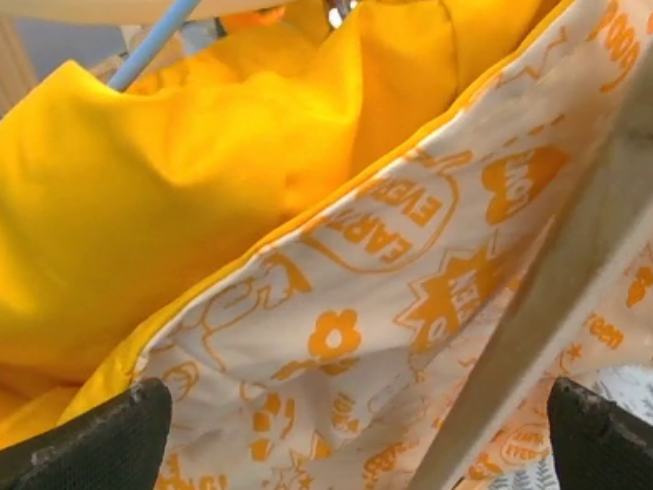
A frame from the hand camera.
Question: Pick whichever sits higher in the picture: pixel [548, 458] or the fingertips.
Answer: The fingertips.

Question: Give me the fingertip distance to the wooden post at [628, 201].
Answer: 7.1 centimeters.

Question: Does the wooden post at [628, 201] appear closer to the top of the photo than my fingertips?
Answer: Yes.

